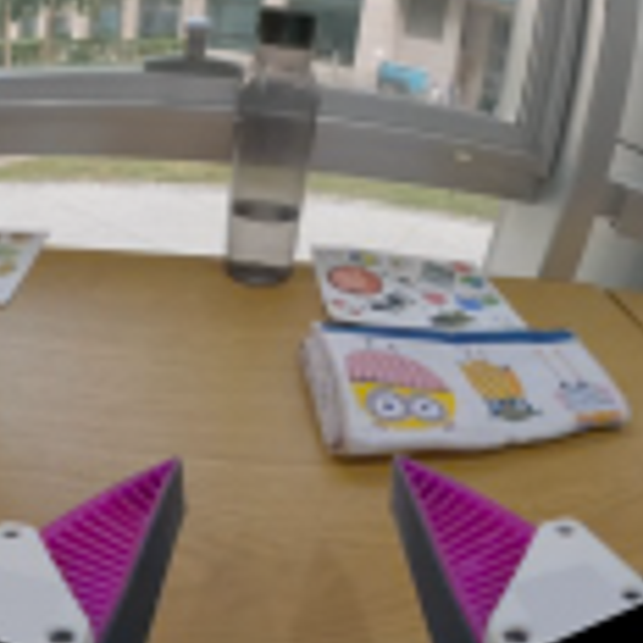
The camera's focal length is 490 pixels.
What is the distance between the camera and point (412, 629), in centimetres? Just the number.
20.2
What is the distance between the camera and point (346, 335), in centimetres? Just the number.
35.6
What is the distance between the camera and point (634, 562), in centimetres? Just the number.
23.6
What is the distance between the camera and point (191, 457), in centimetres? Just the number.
27.4
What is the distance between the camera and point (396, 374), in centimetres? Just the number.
33.2
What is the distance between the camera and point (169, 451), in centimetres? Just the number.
27.4
